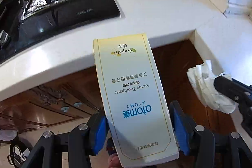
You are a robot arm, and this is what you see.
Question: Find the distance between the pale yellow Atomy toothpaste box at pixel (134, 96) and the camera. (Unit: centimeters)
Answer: About 9.8 centimeters

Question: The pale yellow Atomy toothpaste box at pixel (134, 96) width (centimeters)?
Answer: About 5.0 centimeters

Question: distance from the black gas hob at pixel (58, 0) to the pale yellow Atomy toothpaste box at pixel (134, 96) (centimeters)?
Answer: About 32.9 centimeters

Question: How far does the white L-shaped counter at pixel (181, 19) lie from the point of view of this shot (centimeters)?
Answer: About 27.0 centimeters

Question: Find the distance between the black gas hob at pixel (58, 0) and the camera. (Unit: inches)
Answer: About 9.6 inches

